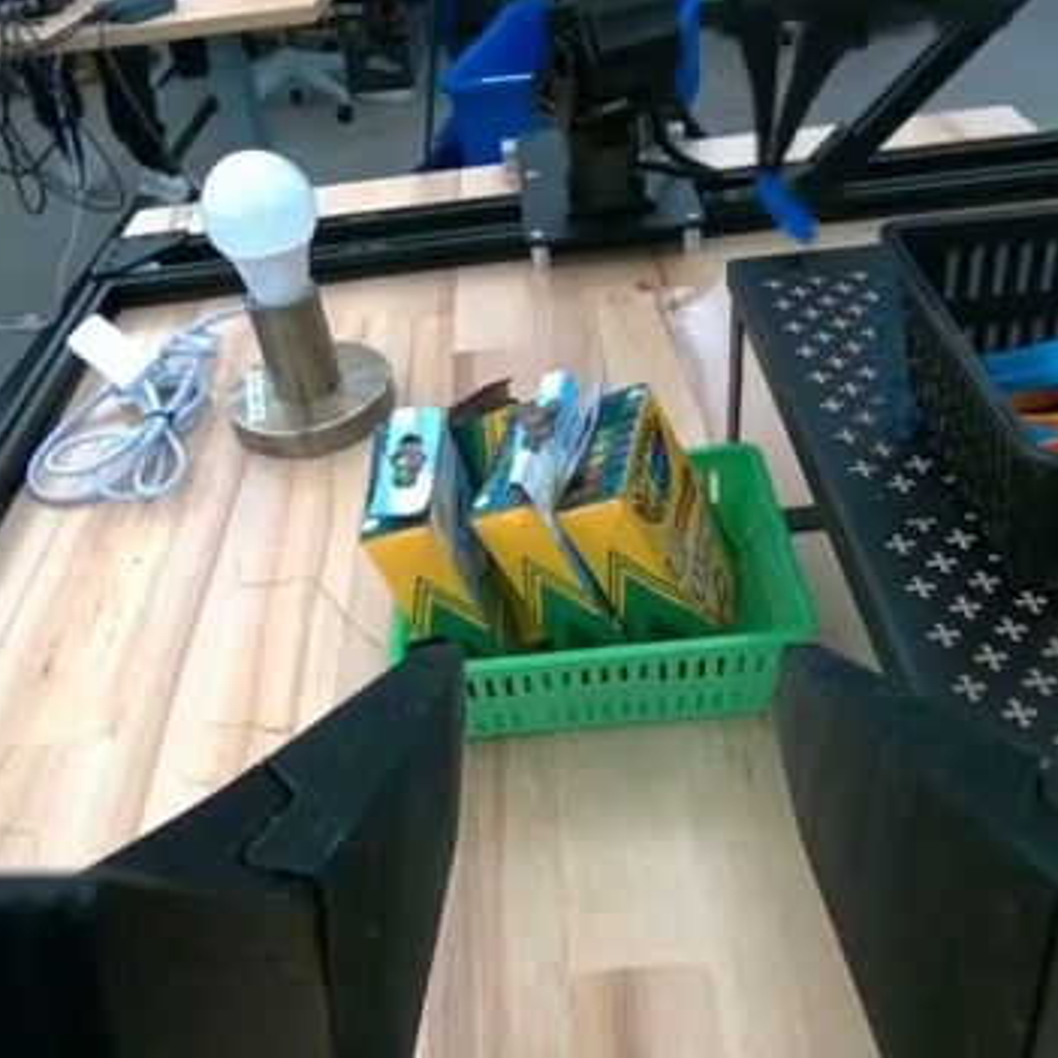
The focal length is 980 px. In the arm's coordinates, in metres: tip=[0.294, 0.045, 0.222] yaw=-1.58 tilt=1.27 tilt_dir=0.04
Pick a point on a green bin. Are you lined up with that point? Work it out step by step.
Green bin: at (607, 652)
Spot straight below the gripper: below the image
Gap right in the image ~ -0.015 m
Gap up in the image ~ 0.178 m
Image right, in the arm's axes = (cos(yaw), sin(yaw)) = (cos(-1.58), sin(-1.58)) = (-0.009, -1.000)
Image up, in the arm's axes = (-sin(yaw), cos(yaw)) = (1.000, -0.009)
Move = gap right * image right + gap up * image up = -0.015 * (-0.009, -1.000) + 0.178 * (1.000, -0.009) = (0.178, 0.013) m
Goal = tip + move = (0.294, 0.045) + (0.178, 0.013) = (0.472, 0.058) m
Distance to move = sqrt(0.178**2 + 0.013**2) = 0.178 m
Lined up (within 0.02 m)? 0.178 >= 0.02, so no
